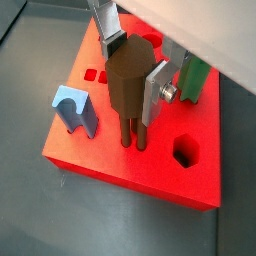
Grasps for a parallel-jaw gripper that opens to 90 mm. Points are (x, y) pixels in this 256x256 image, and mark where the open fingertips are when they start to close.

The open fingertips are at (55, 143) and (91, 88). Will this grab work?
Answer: Yes

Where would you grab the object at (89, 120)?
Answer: [[53, 117], [105, 111]]

